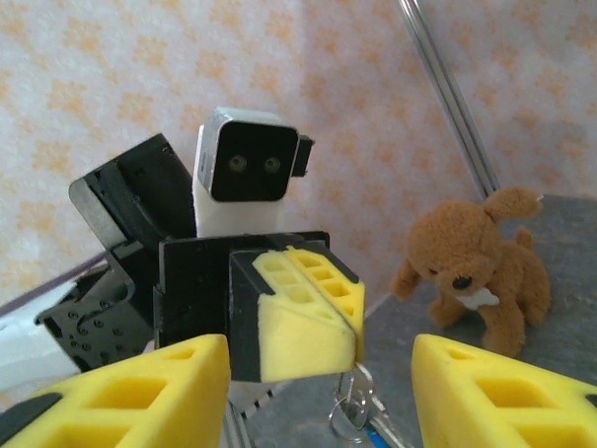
Q1. For a time-of-flight sensor at the lens, would the brown plush dog at column 474, row 270 or the keys at column 370, row 423 return its echo earlier? Answer the brown plush dog at column 474, row 270 or the keys at column 370, row 423.
A1. The keys

Q2. Suppose the brown plush dog at column 474, row 270 is dragged straight away from the keys at column 370, row 423. Which way does it move in the camera's view, left or right?
A2. Right

Q3. In image coordinates where x increases rightward, what sign, positive or negative, does the horizontal displacement from the keys at column 370, row 423 to the brown plush dog at column 474, row 270 have?
A3. Positive

